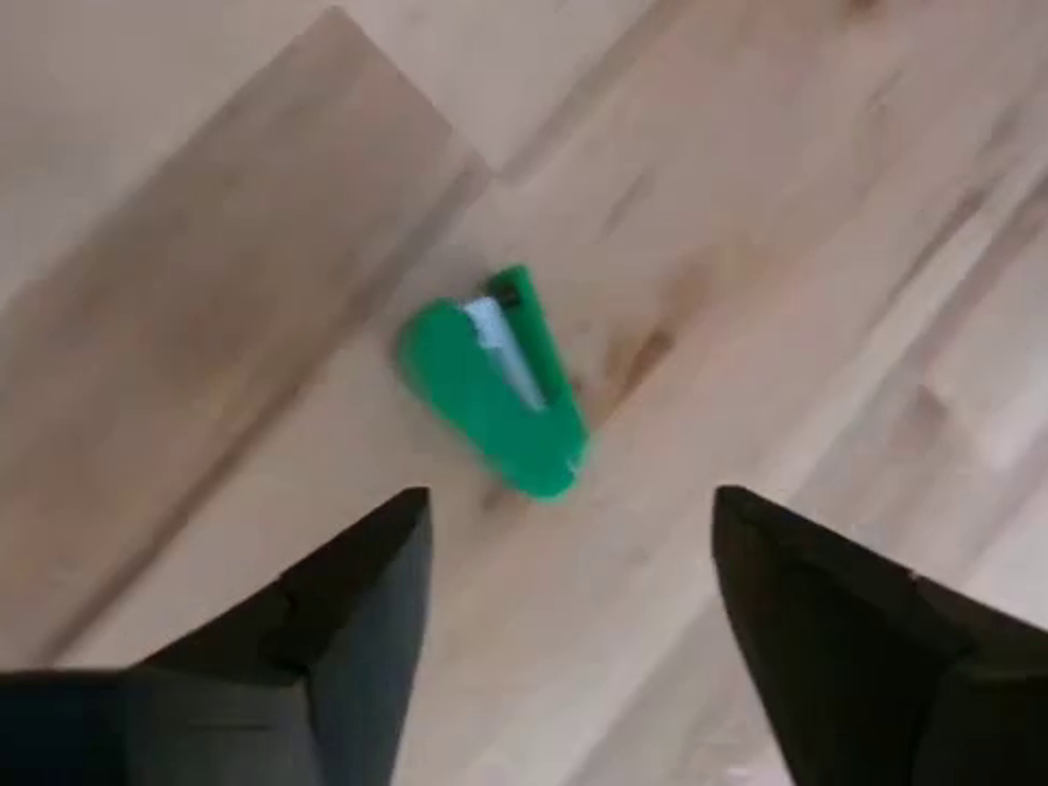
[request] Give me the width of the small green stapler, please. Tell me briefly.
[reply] Around 0.022 meters across.
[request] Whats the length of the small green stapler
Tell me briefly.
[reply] close to 0.036 meters
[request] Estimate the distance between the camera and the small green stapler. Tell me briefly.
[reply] 0.120 meters or so.
